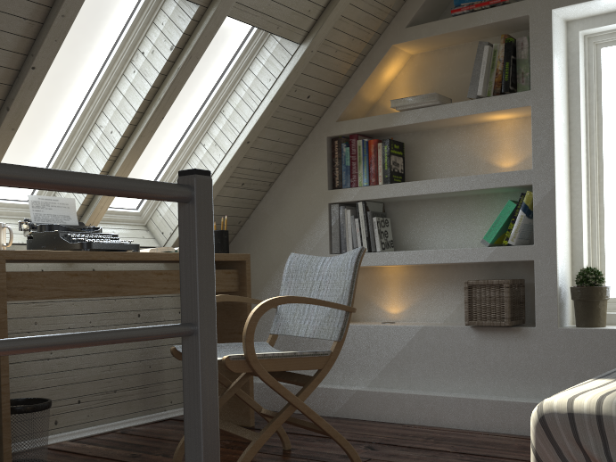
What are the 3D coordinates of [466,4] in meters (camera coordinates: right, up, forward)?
(0.70, 1.00, 3.56)

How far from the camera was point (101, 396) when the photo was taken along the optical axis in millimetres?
3554

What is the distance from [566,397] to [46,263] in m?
2.50

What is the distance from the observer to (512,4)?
3.45 metres

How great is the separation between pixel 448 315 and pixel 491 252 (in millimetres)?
464

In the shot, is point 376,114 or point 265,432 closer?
point 265,432

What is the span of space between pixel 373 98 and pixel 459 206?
72 centimetres

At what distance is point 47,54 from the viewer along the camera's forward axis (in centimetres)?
263

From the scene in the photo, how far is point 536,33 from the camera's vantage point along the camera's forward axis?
3.38m

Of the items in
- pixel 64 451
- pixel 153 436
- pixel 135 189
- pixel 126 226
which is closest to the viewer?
pixel 135 189

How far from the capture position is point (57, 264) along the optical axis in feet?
11.2

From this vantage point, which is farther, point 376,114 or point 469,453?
point 376,114

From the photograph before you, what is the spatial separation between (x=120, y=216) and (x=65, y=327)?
68cm

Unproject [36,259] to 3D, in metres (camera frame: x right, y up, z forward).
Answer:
(-0.95, -0.10, 2.72)

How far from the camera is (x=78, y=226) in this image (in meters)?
3.22

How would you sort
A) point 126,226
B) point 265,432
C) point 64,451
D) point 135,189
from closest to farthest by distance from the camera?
point 135,189 → point 265,432 → point 64,451 → point 126,226

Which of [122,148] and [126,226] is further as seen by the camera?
[126,226]

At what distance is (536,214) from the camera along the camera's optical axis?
3.35 meters

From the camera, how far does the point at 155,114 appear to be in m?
3.16

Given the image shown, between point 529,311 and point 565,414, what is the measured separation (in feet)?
7.25

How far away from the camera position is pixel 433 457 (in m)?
2.91

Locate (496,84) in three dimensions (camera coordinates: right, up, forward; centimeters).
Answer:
(82, 64, 349)

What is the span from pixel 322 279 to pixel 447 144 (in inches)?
49.3
